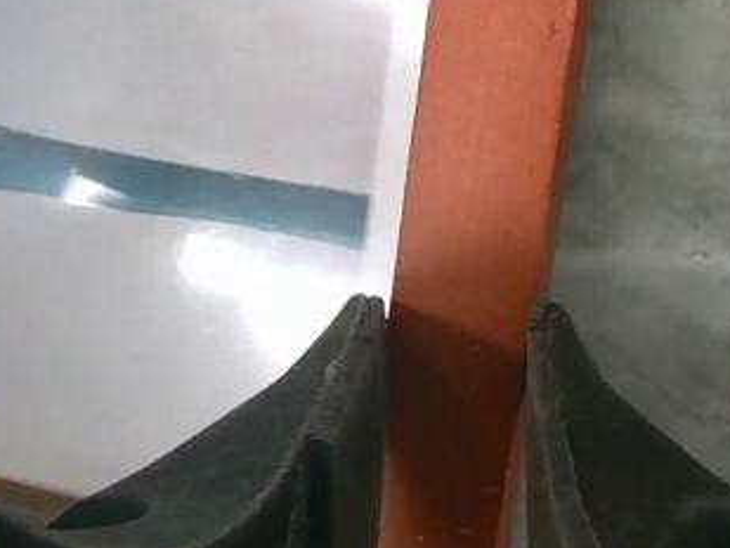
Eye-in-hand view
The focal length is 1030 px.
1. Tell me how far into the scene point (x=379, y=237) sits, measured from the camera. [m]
0.176 m
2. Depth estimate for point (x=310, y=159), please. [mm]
177 mm
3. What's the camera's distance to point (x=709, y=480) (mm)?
83 mm
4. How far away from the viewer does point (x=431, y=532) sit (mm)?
155 mm
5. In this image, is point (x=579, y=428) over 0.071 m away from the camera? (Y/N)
Y
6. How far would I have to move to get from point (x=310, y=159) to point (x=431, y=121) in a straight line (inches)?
1.7 in
